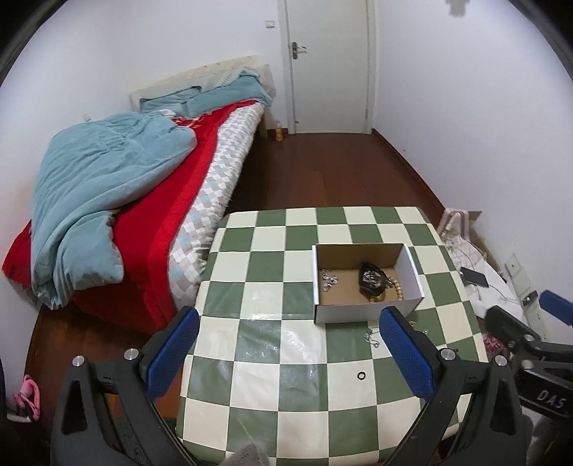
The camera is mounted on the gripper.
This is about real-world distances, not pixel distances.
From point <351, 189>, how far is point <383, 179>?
0.32 m.
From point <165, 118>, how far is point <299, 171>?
1.03 m.
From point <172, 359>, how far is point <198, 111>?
1.94 m.
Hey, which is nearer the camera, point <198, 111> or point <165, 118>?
Point <165, 118>.
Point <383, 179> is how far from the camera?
1.48 m.
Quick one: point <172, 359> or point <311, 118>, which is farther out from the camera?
Point <311, 118>.
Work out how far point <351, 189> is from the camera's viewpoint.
1.39 m.
